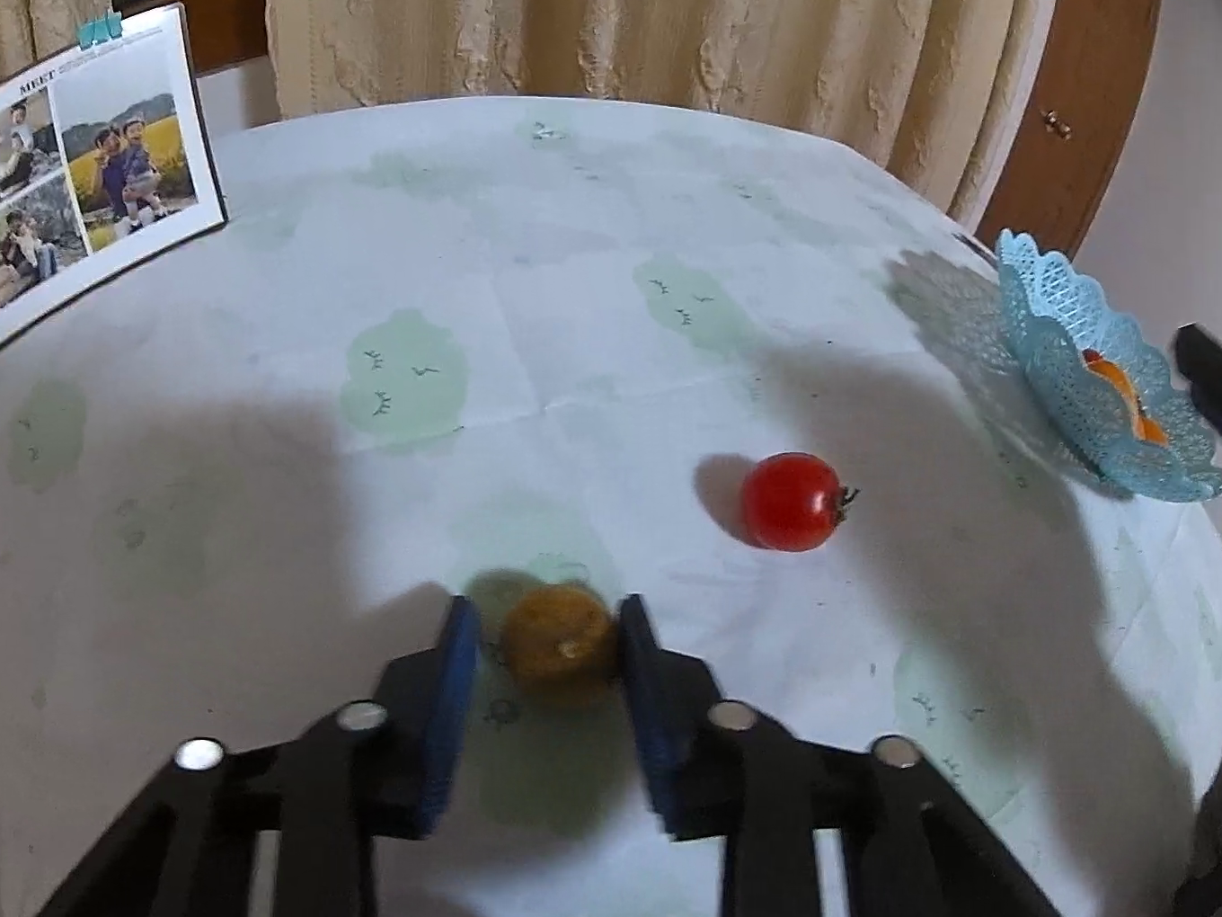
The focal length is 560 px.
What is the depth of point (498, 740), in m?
0.112
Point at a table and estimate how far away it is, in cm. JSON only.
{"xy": [553, 255], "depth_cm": 23.5}
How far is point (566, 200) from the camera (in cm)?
27.4
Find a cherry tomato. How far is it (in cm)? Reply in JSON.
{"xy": [789, 500], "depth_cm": 13.7}
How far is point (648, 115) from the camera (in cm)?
37.1
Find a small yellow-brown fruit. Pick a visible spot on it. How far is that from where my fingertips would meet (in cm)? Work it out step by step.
Where the fingertips would meet: pixel (547, 615), depth ≈ 13.1 cm
Small yellow-brown fruit: pixel (558, 644), depth ≈ 11.0 cm
Forward = object depth - fingertip depth = 11.0 - 13.1 = -2.1 cm
Right of the fingertips ≈ 0.2 cm
Down from the fingertips ≈ 0.1 cm
Total distance = sqrt(forward^2 + right^2 + down^2) = sqrt((-2.1)^2 + 0.2^2 + 0.1^2) = 2.1 cm
